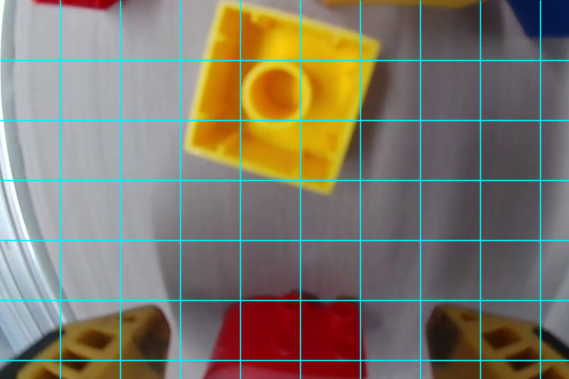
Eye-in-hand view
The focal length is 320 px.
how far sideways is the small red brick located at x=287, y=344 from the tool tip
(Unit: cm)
left: 0.6 cm
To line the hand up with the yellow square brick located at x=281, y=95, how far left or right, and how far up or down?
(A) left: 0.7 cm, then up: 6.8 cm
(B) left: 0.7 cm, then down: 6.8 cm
A
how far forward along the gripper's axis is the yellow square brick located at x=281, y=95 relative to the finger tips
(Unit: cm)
1.0 cm
